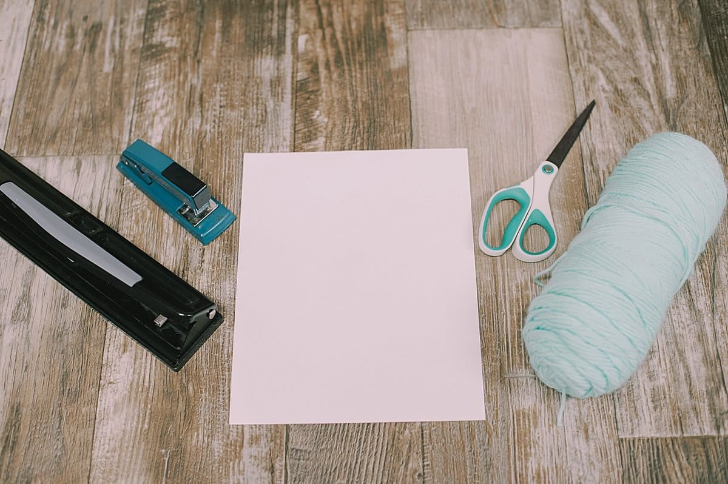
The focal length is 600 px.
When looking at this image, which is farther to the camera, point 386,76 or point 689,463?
point 386,76

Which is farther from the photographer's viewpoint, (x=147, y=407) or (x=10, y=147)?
(x=10, y=147)

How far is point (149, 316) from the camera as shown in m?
0.72

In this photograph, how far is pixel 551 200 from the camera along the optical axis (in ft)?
2.62

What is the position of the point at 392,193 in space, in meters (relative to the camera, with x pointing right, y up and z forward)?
(0.04, 0.07, 0.81)

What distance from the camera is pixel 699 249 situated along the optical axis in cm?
71

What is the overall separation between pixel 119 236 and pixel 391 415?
413 mm

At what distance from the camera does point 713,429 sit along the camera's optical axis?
2.29 ft

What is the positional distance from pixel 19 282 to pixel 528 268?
652 millimetres

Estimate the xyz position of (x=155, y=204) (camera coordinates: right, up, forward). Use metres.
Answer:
(-0.28, 0.05, 0.81)

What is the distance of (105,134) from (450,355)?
571 mm

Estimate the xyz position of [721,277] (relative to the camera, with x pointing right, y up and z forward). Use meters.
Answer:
(0.45, -0.04, 0.76)

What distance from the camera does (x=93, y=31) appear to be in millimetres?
932

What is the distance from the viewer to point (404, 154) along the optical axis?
0.83m

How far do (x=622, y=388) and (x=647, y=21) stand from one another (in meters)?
0.56

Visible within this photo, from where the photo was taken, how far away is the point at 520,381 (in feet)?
2.36

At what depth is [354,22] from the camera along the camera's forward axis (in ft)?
3.04

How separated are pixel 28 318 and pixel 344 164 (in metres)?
0.45

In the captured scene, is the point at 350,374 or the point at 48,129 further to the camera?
the point at 48,129

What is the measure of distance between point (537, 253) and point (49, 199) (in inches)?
24.7

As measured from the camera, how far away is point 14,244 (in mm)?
773
